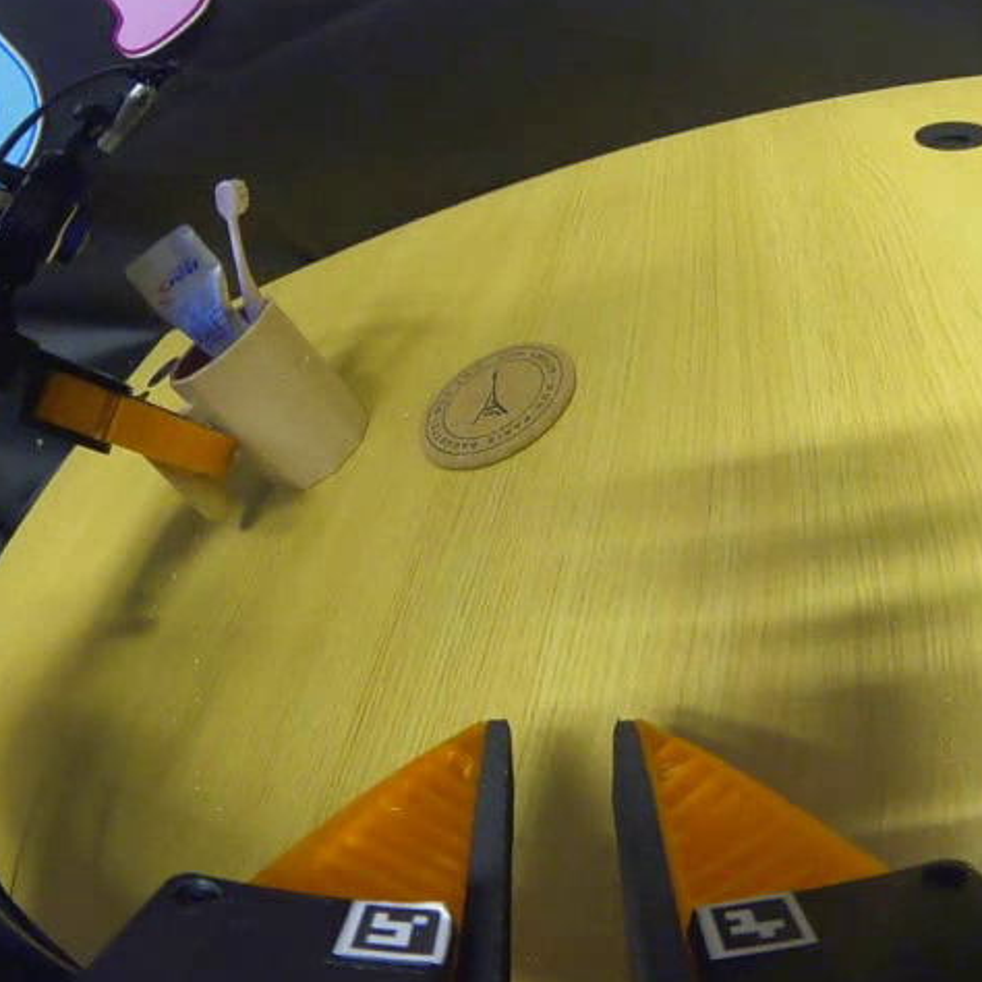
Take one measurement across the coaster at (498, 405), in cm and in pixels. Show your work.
Actual span ~ 9.5 cm
Edge pixels: (425, 454), (568, 358)
Span in pixels = sqrt((568 - 425)**2 + (454 - 358)**2) = 172 px
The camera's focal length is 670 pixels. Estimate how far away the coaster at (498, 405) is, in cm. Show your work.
Depth = focal length * actual span / span in pixels = 670 * 9.5 / 172 = 37.0 cm
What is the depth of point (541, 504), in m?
0.283
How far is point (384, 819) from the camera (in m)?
0.103
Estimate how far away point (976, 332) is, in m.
0.233
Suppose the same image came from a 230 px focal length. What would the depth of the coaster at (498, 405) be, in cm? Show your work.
Depth = focal length * actual span / span in pixels = 230 * 9.5 / 172 = 12.7 cm
